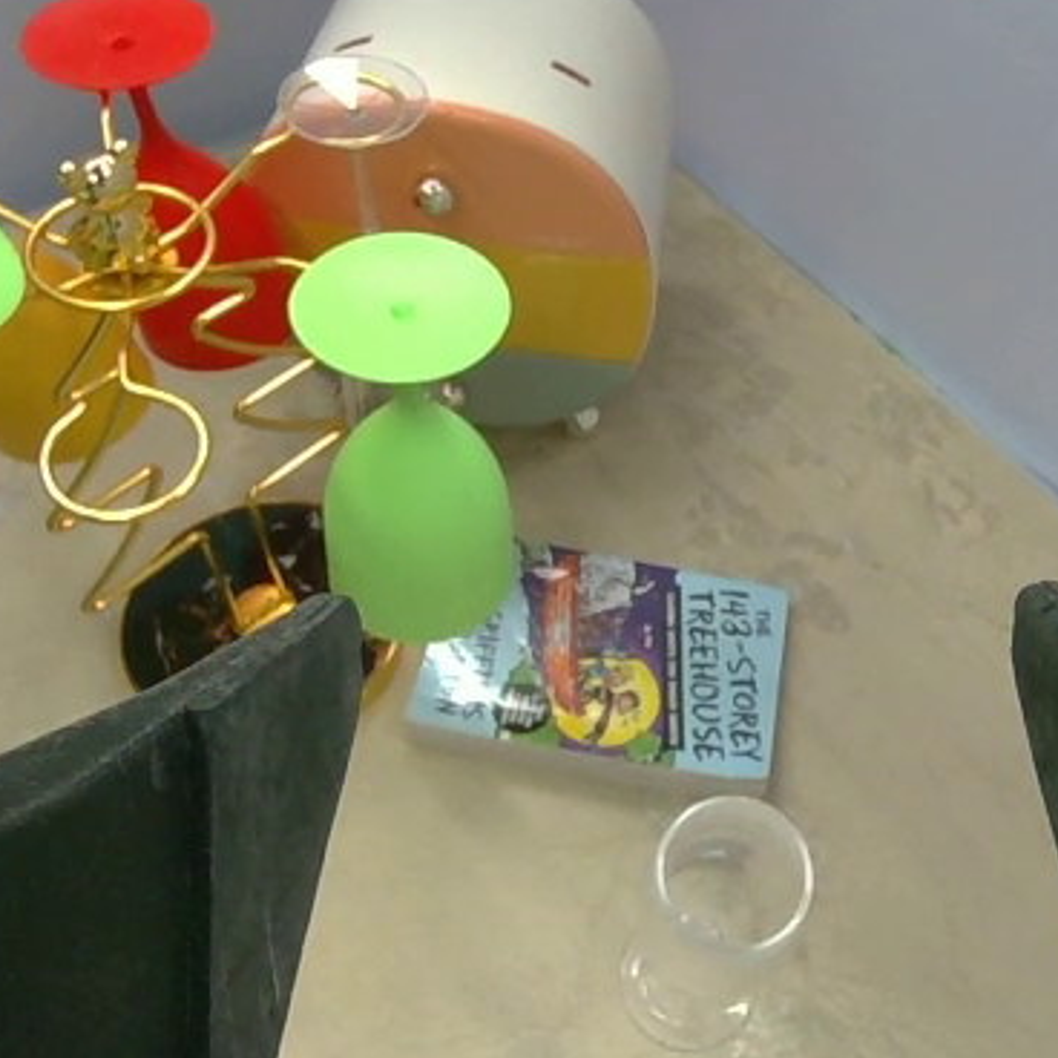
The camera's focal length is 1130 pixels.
In pixel coordinates where y counts downward from the top row, which of the disc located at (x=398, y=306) or the book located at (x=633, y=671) has the smaller y value?
A) the disc
B) the book
A
To line the disc up horizontally with the book in the image, which way should it not slide, left or right?
A) right
B) left
B
After swapping the positions of the book and the disc in an editor, which side of the book is the disc on, left or right?
A) left
B) right
B
If a ripple spread out evenly in all directions from the camera, which object would it pass second, the book or the disc?
A) the book
B) the disc
A
Pulled directly away from the camera, would the disc lead the way ahead of the book?
A) yes
B) no
B
